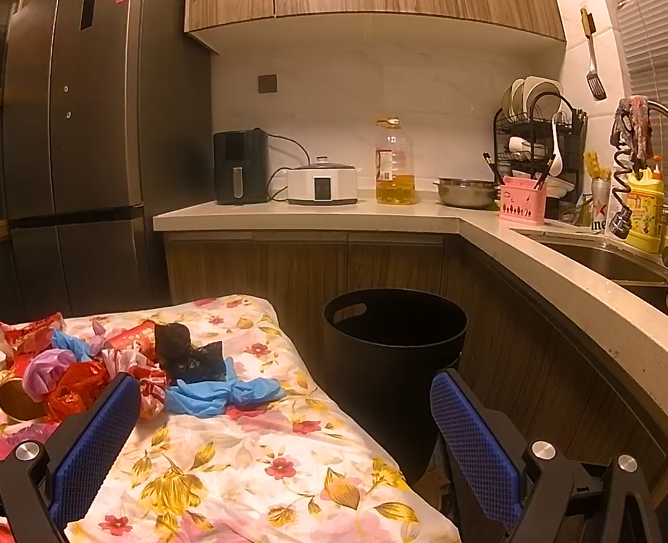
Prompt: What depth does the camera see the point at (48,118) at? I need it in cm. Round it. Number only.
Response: 86

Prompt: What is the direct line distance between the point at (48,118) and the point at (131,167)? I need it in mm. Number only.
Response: 438

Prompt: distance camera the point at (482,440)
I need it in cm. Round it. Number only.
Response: 8

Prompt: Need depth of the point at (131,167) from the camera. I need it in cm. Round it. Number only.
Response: 93

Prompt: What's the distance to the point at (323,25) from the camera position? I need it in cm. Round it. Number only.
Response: 116

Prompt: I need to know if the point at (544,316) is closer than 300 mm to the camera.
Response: no

